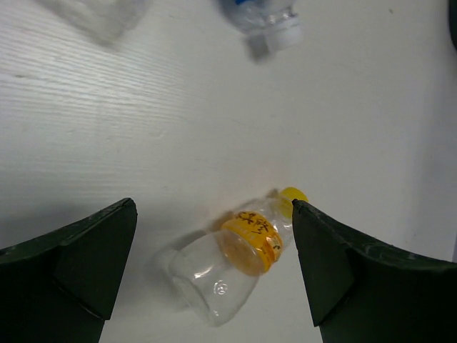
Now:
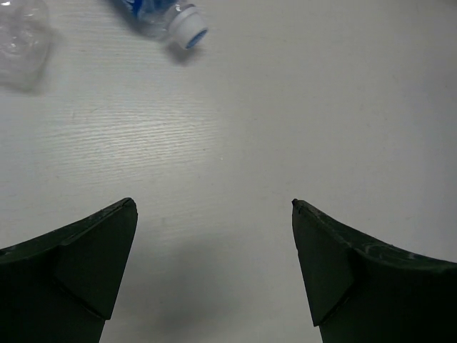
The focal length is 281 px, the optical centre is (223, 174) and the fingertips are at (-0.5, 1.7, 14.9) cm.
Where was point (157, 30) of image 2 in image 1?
[244, 19]
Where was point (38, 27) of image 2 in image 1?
out of view
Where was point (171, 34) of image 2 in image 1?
[259, 30]
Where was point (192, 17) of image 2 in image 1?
[295, 28]
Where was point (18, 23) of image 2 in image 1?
out of view
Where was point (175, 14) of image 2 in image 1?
[281, 19]
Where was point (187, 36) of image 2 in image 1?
[282, 43]
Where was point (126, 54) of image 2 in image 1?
[211, 35]
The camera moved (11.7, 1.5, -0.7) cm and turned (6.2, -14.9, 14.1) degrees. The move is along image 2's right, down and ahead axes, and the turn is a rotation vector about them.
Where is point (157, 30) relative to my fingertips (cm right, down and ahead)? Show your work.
Match in image 1: (244, 19)
Lens distortion: small
With the camera's turn undone = (244, 19) rotated by (-6.2, 14.9, -14.1) degrees = (282, 42)
Disparity in x = 282 - 157 = 125 px
Pixels from centre = 282 - 223 = 59 px
Depth = (focal length * move right - pixels from centre * move ahead) / disparity = (281 * 11.7 - 59 * (-0.7)) / 125 = (3287.7 - (-41.3)) / 125 = 3329 / 125 = 26.6 cm
Right of the camera = (x - centre x) * depth / focal length = (157 - 223) * 26.6 / 281 = -6.2 cm
Down from the camera = (y - centre y) * depth / focal length = (30 - 174) * 26.6 / 281 = -13.6 cm
Offset = (right, down, depth) - fingertips = (-6.2, -13.6, 26.6) - (-0.5, 1.7, 14.9) = (-5.7, -15.3, 11.7) cm
Between the fingers? no
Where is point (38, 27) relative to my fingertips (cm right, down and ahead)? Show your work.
Match in image 1: out of view, so can't triangulate
Depth by eye: about 23.6 cm
Right of the camera: about -15.7 cm
Down from the camera: about -12.5 cm
Offset = (right, down, depth) - fingertips = (-15.7, -12.5, 23.6) - (-0.5, 1.7, 14.9) = (-15.2, -14.2, 8.7) cm
Between the fingers? no
